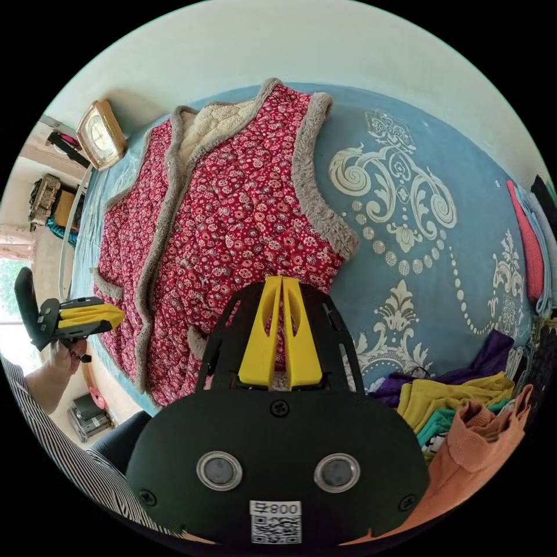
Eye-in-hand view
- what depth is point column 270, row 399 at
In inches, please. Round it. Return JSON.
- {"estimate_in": 2}
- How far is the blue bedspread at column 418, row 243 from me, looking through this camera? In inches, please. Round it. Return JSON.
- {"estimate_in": 7}
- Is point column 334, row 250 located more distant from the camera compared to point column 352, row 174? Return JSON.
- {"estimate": false}
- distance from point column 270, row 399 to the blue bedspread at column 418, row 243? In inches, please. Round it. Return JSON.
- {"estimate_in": 10}
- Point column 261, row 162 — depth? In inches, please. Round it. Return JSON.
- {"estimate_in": 7}
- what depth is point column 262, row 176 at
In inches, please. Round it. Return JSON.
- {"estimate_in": 7}
